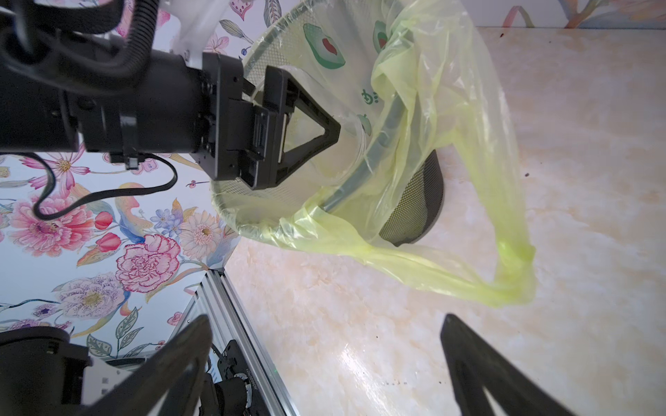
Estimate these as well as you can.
From the viewpoint of this photo, the point at <82, 33> is 0.104m away.
The range from the camera to the point at <547, 283> is 0.273m.
In terms of distance to the camera, between the point at <128, 311> and the point at <303, 263> the larger belongs to the point at <128, 311>.
The camera depth at the point at <205, 268> is 0.682m.
